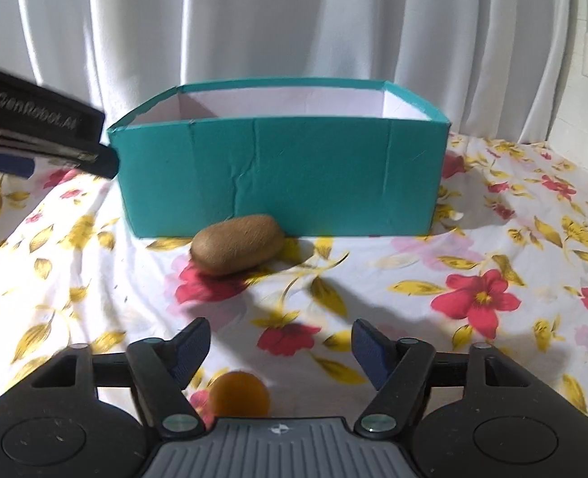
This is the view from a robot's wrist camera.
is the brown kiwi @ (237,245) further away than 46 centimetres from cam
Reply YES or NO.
NO.
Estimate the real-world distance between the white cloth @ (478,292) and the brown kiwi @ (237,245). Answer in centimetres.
18.9
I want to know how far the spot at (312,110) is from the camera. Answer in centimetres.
42.0
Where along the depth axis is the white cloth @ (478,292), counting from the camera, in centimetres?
23.2
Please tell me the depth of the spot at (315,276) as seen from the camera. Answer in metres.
0.253
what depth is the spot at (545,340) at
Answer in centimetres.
18.9
